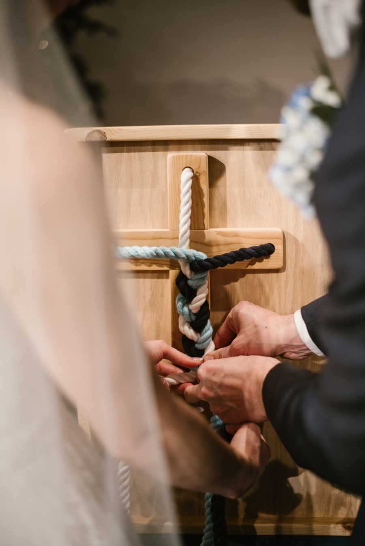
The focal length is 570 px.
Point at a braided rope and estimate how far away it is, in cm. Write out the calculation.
Location: (124, 486)
Endpoints: (121, 461), (128, 515)
Size in the image = √((128 - 121)² + (515 - 461)²) = 54 px
Real size ≈ 7.6 cm
Distance from the camera = focal length · real size / size in the image = 570 · 7.6 / 54 = 80.2 cm
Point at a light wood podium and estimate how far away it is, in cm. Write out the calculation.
Location: (228, 288)
Endpoints: (175, 128), (297, 534)
Size in the image = √((297 - 175)² + (534 - 128)²) = 424 px
Real size ≈ 68.1 cm
Distance from the camera = focal length · real size / size in the image = 570 · 68.1 / 424 = 91.5 cm
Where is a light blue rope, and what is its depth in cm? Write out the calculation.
Location: (200, 344)
Endpoints: (168, 248), (222, 543)
Size in the image = √((222 - 168)² + (543 - 248)²) = 300 px
Real size ≈ 45.1 cm
Distance from the camera = focal length · real size / size in the image = 570 · 45.1 / 300 = 85.7 cm
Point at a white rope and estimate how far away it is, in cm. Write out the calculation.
Location: (185, 263)
Endpoints: (183, 169), (205, 352)
Size in the image = √((205 - 183)² + (352 - 169)²) = 184 px
Real size ≈ 28.2 cm
Distance from the camera = focal length · real size / size in the image = 570 · 28.2 / 184 = 87.4 cm
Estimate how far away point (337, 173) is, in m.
0.516
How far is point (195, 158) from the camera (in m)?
0.870
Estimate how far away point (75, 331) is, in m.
0.560
